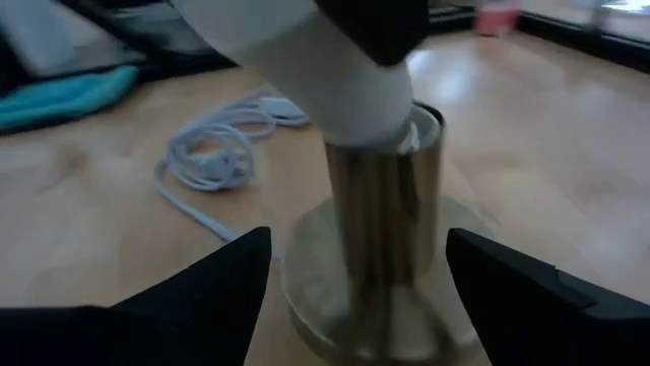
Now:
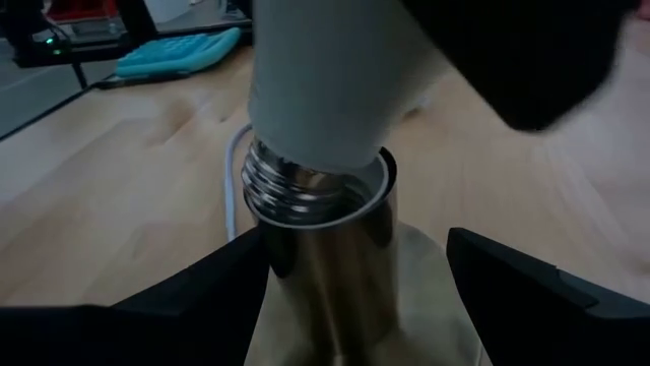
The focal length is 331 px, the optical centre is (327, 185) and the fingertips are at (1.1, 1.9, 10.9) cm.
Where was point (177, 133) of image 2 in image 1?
[78, 175]
